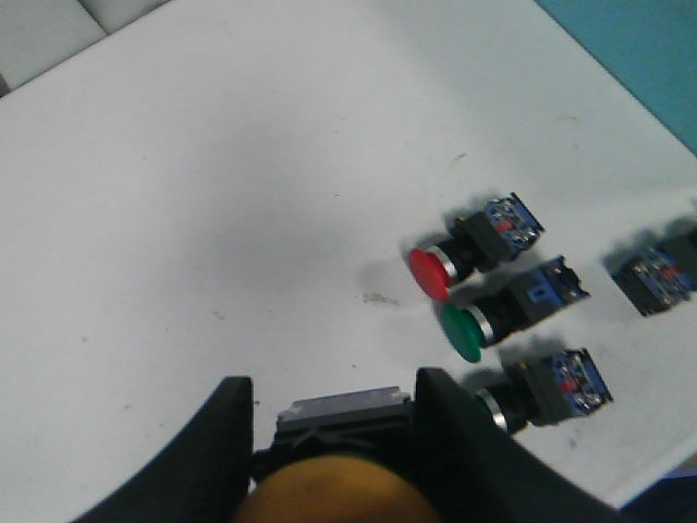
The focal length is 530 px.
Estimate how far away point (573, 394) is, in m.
0.289
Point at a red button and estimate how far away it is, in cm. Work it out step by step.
Position in the image: (429, 272)
Edge pixels: (414, 249), (447, 299)
Apparent size = sqrt((447 - 414)^2 + (299 - 249)^2) = 60 px
Real size: about 3.6 cm
Depth = focal length * real size / apparent size = 530 * 3.6 / 60 = 31.8 cm
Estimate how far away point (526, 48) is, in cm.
37.5
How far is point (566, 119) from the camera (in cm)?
36.1
